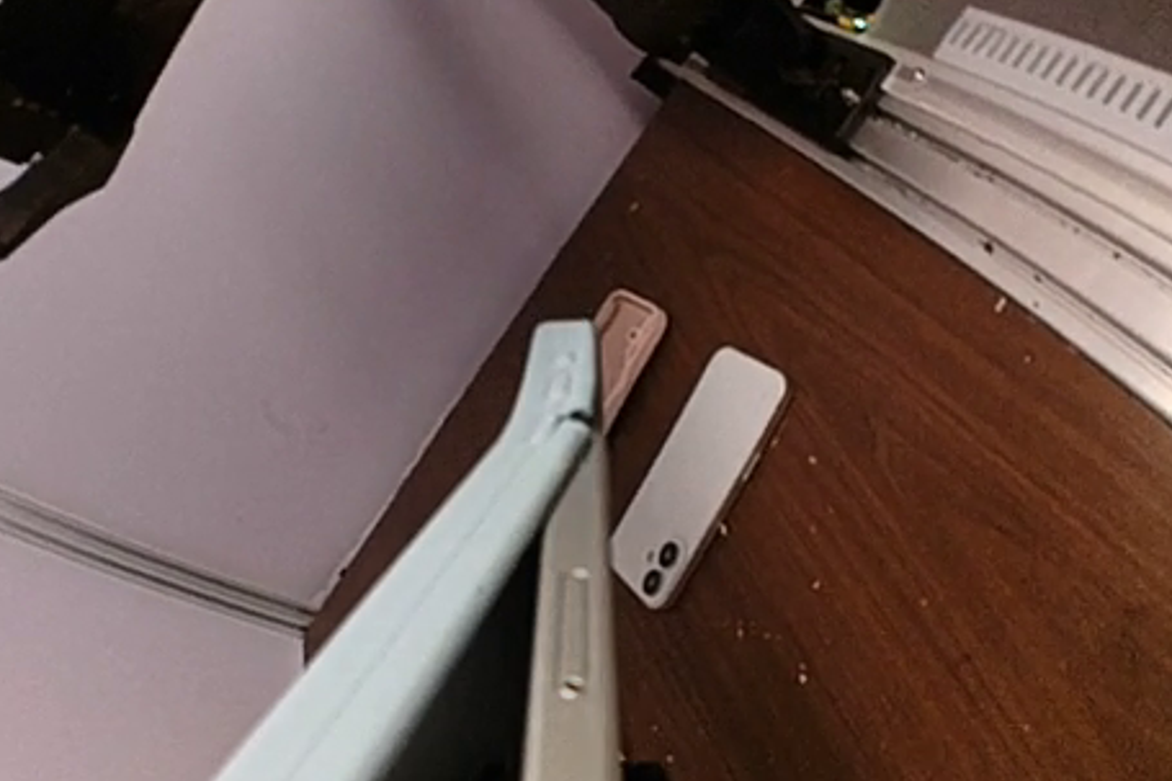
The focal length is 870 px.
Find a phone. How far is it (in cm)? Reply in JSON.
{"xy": [709, 454], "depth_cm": 47.3}
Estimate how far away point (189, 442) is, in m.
0.83
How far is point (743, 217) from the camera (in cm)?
54.6
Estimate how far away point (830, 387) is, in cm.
42.5
